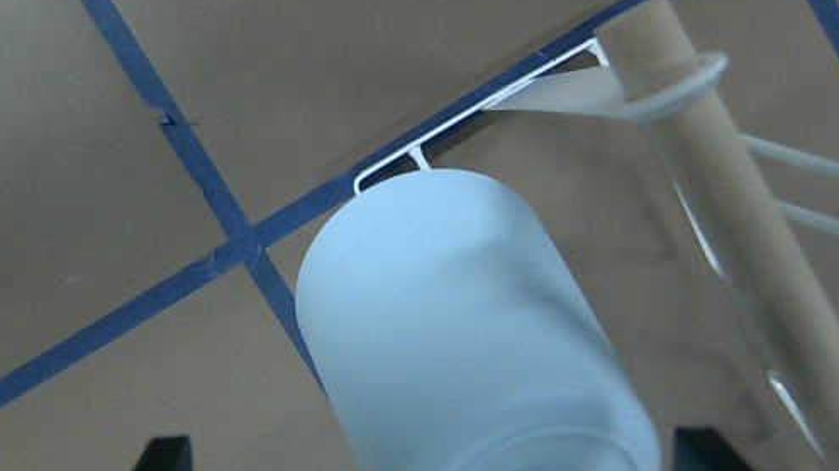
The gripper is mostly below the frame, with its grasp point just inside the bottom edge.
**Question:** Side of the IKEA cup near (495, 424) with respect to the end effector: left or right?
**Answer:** right

